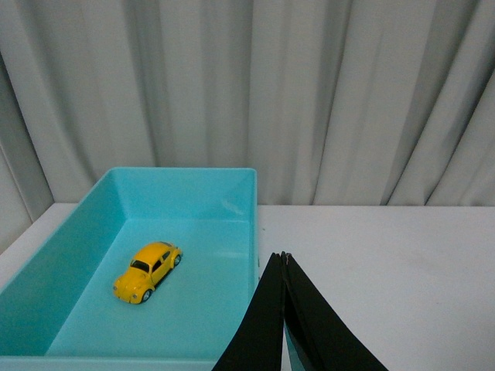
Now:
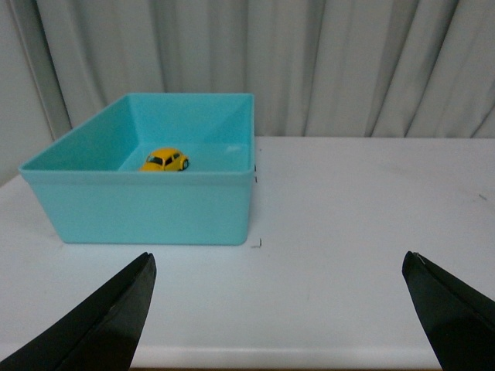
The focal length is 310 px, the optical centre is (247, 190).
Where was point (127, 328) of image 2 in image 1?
on the gripper
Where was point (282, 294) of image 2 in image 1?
hidden
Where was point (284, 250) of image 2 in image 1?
hidden
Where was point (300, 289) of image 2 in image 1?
hidden
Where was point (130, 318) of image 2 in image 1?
on the gripper
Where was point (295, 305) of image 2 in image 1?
hidden
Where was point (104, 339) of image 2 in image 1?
on the gripper
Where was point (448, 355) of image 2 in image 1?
on the gripper
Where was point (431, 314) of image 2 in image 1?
on the gripper
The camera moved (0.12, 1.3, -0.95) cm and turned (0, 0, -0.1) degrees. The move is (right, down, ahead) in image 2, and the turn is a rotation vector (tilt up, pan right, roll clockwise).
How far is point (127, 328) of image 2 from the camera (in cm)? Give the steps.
In image 1: it moves with the camera, so can't triangulate
Depth: about 8.2 cm
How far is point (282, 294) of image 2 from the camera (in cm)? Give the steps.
In image 1: hidden, so can't triangulate
Depth: about 32.2 cm
